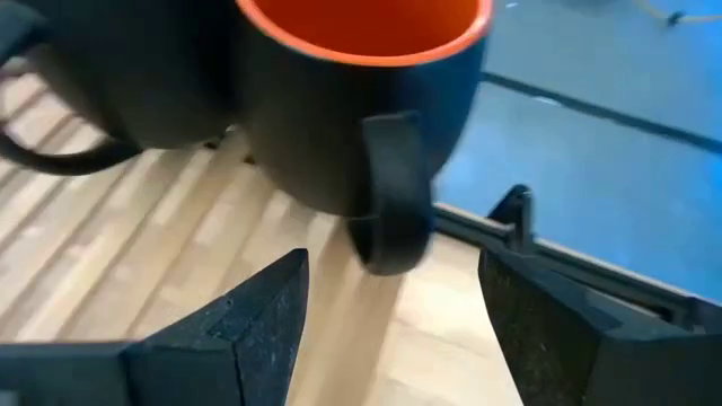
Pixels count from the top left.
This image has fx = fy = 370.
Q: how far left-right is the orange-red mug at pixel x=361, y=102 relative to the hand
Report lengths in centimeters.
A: Left: 1.1 cm
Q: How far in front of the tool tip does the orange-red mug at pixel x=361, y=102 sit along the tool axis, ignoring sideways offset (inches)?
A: Approximately 0.8 in
